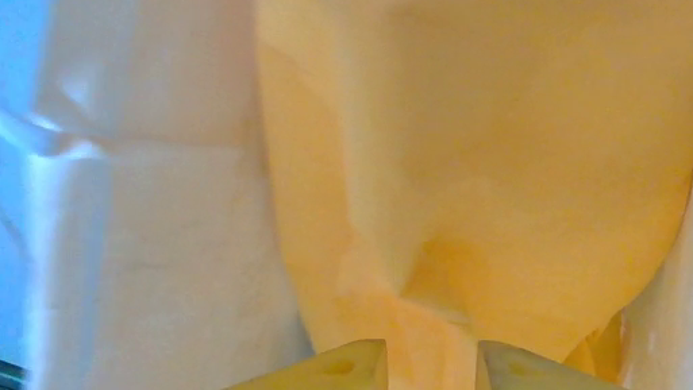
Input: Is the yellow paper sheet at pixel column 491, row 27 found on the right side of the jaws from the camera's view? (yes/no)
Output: yes
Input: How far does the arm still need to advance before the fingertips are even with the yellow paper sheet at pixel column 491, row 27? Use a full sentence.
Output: The forward offset of the yellow paper sheet at pixel column 491, row 27 from the gripper's fingertips along the approach axis is 0.034 meters.
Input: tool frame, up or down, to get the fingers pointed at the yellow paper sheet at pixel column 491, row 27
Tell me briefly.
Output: You'd move up.
